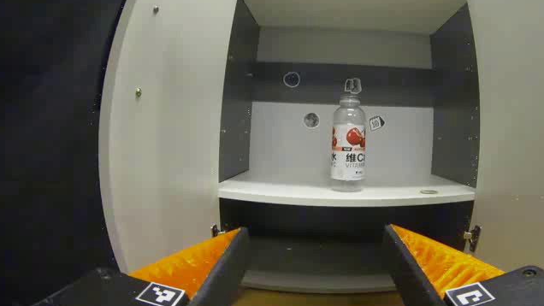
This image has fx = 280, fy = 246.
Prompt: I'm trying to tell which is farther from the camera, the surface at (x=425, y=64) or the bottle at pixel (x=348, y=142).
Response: the surface at (x=425, y=64)

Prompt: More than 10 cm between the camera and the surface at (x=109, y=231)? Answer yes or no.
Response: yes

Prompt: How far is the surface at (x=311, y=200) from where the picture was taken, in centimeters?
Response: 41.2 cm

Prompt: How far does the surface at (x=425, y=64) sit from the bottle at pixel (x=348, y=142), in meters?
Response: 0.368 m

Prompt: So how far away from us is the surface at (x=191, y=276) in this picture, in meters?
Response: 0.109 m

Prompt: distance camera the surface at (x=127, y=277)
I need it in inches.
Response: 3.6 in

